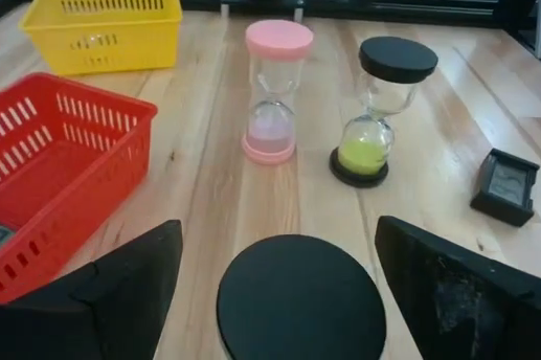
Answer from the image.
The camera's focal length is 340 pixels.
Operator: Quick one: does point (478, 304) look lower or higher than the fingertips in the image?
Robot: Point (478, 304) is lower in the image.
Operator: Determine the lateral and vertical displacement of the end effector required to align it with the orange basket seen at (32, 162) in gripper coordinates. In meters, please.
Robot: It's 0.183 meters left and 0.026 meters down in the gripper's frame.
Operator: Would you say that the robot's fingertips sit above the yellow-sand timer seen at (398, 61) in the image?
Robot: No.
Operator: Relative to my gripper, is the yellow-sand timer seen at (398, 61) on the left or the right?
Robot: Right!
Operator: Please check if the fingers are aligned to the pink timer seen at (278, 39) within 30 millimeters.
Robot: No.
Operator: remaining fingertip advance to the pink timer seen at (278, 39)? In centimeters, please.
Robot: 13.2 centimeters in the pointing direction.
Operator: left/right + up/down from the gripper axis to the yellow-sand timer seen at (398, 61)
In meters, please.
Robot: Shift 0.075 meters right and 0.051 meters up.
